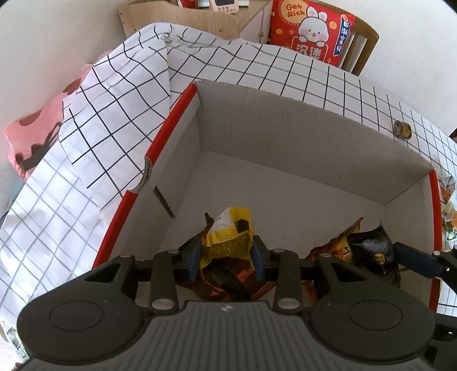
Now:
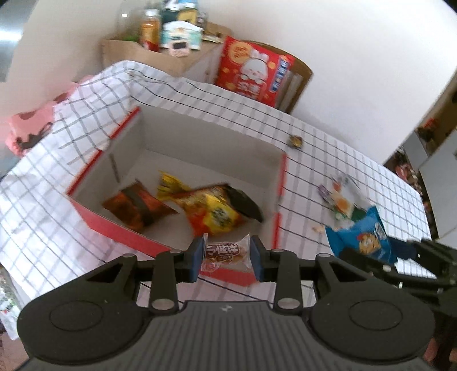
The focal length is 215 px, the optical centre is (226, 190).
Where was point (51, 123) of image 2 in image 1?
[61, 124]
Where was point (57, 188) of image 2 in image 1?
[76, 228]
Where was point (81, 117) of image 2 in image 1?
[100, 109]
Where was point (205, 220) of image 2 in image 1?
hidden
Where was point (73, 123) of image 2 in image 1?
[90, 121]
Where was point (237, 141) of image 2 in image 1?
[371, 146]
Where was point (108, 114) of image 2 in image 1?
[140, 99]
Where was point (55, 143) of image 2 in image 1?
[65, 157]
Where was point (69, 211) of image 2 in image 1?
hidden
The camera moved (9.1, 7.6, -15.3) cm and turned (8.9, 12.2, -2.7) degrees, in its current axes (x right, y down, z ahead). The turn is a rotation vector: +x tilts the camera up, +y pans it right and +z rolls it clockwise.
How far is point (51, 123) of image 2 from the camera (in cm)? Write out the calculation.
In image 1: (61, 124)
Lens distortion: too large to triangulate
Depth ~ 40.6 cm
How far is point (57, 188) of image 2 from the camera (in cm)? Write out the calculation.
In image 1: (76, 228)
Lens distortion: too large to triangulate
Depth ~ 32.4 cm
